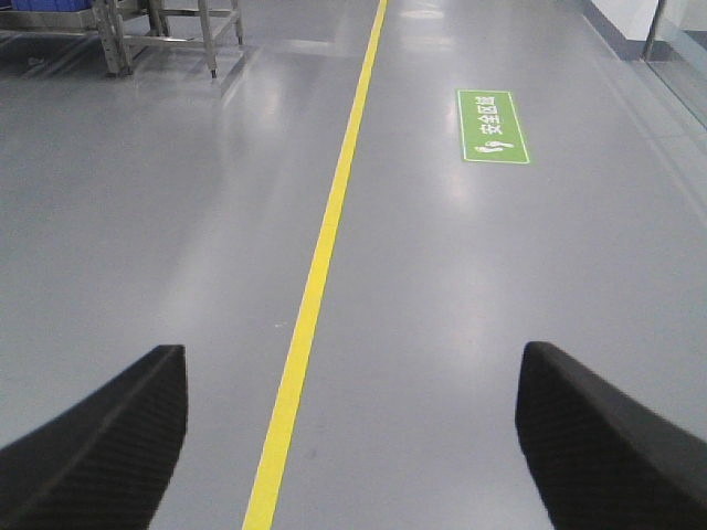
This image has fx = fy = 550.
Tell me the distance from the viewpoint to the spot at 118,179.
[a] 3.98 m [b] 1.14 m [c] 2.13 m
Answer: c
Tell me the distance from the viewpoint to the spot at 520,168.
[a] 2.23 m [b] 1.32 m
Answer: a
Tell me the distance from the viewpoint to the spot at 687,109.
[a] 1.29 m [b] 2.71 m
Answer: b
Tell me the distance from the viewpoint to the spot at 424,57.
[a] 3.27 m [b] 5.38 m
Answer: a
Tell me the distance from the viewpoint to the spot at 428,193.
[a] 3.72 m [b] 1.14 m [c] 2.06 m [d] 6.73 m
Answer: c
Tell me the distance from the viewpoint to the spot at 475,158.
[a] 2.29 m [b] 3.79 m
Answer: a
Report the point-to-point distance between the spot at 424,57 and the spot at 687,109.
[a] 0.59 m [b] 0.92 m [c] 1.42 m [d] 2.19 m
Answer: c
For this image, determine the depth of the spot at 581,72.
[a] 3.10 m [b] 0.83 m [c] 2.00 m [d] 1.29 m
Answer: a
